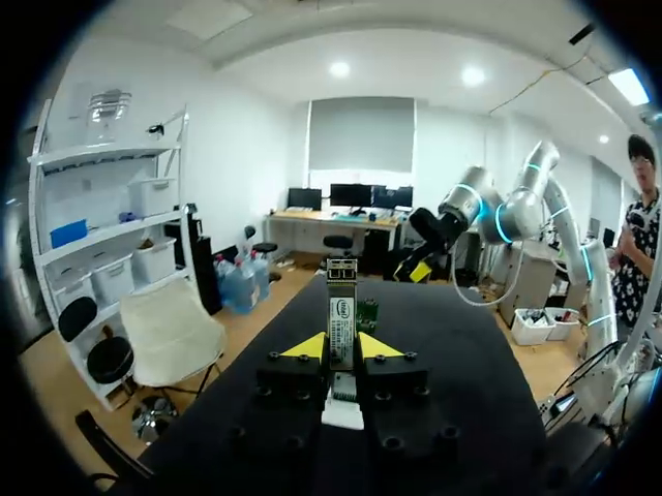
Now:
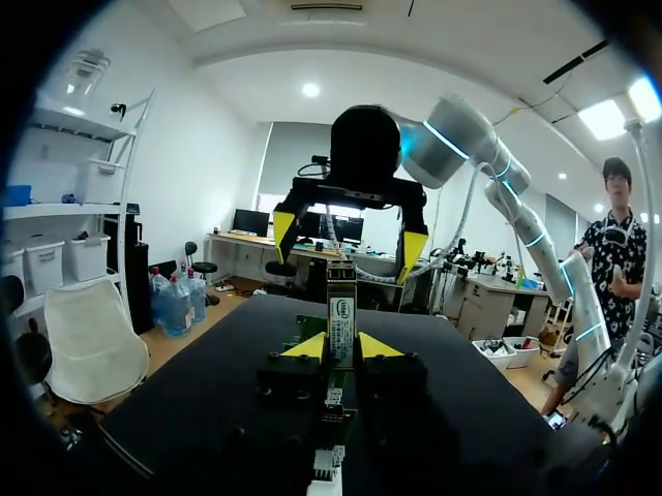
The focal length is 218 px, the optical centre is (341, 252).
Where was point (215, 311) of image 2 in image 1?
[278, 287]
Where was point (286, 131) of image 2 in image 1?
[326, 108]
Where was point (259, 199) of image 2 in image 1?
[310, 176]
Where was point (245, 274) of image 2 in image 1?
[304, 248]
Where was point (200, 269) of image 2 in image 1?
[260, 249]
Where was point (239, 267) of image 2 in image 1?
[298, 241]
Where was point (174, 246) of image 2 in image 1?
[234, 231]
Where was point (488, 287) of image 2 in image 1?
[532, 256]
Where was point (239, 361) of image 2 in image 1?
[308, 330]
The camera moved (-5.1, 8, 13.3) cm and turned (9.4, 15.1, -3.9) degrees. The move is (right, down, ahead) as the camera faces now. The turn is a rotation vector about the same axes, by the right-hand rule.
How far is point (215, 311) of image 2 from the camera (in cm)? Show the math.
Same point in image 1: (278, 287)
Lens distortion: too large to triangulate
Estimated depth ≈ 195.3 cm
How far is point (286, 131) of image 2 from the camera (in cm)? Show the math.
Same point in image 1: (326, 108)
Lens distortion: too large to triangulate
Estimated depth ≈ 300.0 cm
